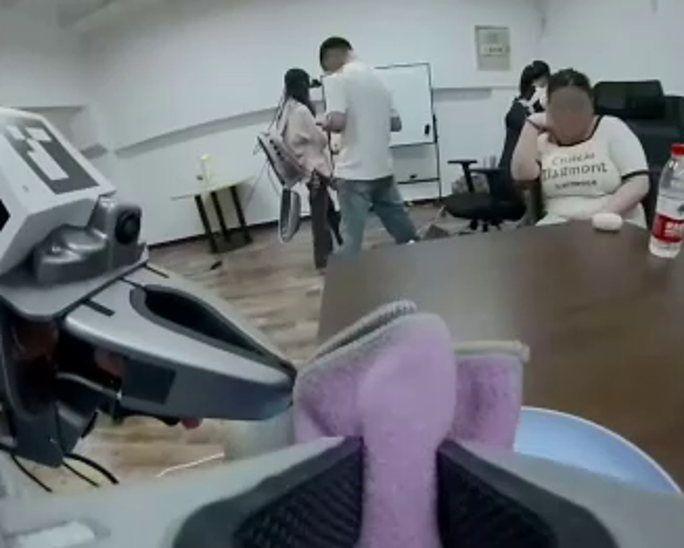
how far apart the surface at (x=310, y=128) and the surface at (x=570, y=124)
6.4 feet
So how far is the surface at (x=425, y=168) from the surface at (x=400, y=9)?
7.2 feet
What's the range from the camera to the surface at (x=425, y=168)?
13.1 feet
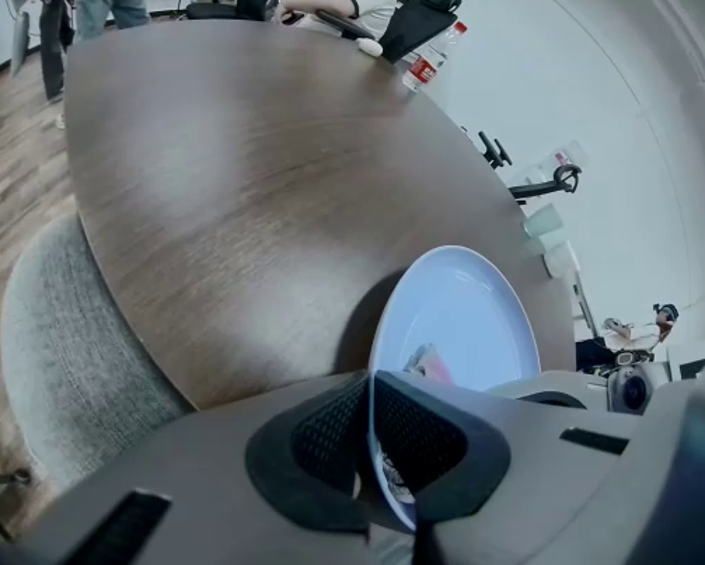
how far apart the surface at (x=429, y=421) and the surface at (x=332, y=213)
0.5 feet
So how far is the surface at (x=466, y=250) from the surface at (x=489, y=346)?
0.3 feet
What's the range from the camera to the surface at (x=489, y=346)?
0.6 feet
